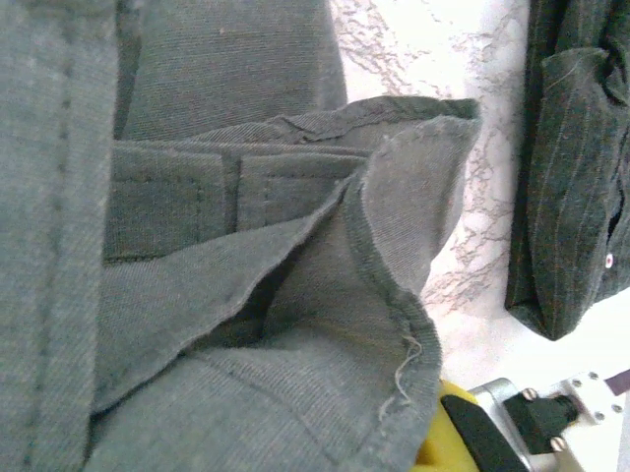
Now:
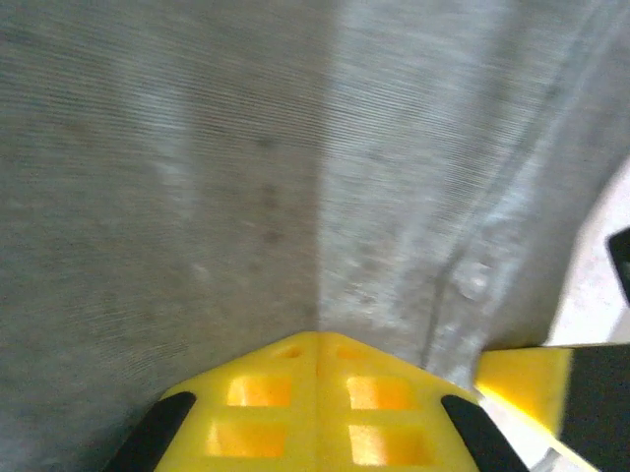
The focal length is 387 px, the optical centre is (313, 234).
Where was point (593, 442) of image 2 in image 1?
out of view
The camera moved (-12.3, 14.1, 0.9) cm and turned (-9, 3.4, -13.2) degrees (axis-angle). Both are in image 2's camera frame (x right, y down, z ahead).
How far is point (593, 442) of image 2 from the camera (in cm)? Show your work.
Same point in image 1: out of view, so can't triangulate
Depth by eye ≈ 14.2 cm
